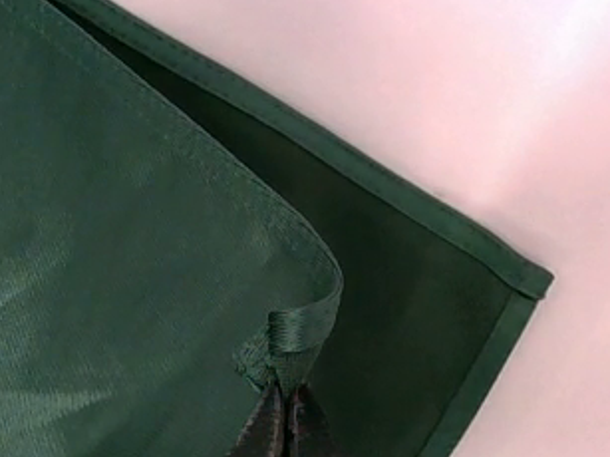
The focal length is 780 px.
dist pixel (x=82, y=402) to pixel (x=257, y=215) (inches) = 2.8
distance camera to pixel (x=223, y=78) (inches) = 8.3
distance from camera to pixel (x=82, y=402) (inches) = 8.5
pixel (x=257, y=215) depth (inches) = 8.3
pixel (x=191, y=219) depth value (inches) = 8.4
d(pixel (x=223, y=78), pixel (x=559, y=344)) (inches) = 4.7
